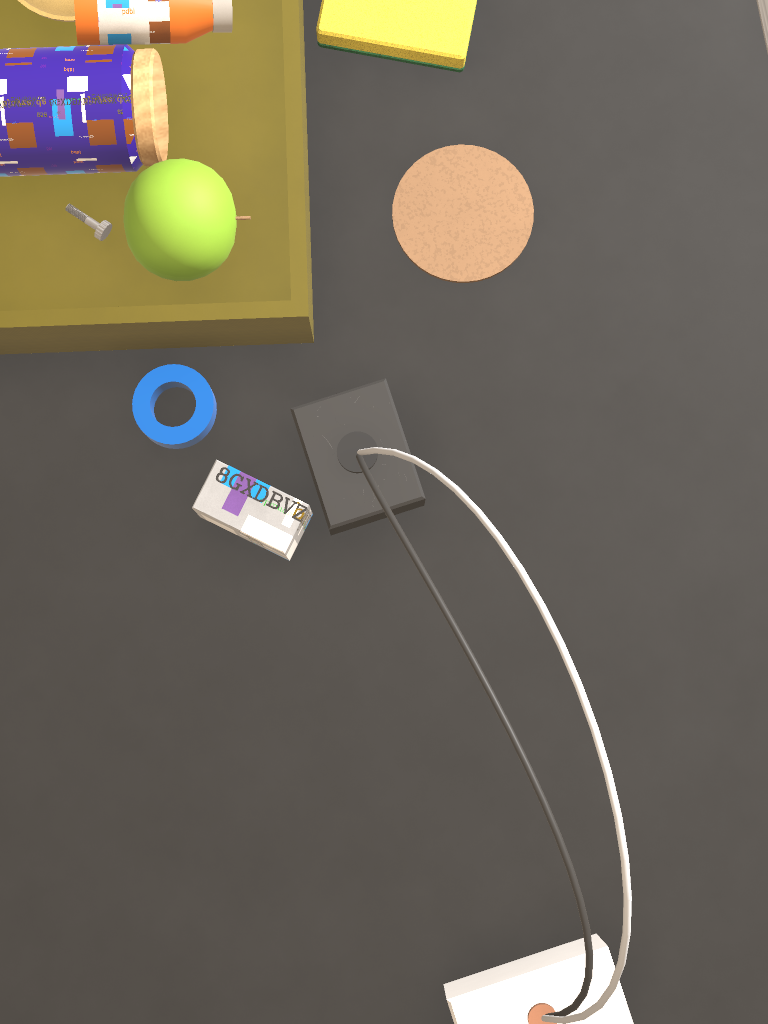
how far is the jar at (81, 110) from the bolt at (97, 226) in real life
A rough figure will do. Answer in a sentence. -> The Euclidean distance from the bolt at (97, 226) to the jar at (81, 110) measures 9 centimeters.
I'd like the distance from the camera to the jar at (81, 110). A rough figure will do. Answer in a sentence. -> The jar at (81, 110) lies at roughly 104 centimeters from the camera.
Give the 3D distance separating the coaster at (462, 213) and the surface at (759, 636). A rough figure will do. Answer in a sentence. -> The distance of the coaster at (462, 213) from the surface at (759, 636) is about 36 centimeters.
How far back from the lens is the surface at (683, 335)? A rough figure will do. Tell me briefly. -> The camera depth at the surface at (683, 335) is 111 centimeters.
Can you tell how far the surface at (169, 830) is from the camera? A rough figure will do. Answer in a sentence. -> The surface at (169, 830) appears at a camera distance of 106 centimeters.
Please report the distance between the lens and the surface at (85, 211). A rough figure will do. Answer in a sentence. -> From where the picture was taken, the surface at (85, 211) is about 112 centimeters away.
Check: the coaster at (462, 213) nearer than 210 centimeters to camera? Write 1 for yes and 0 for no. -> 1
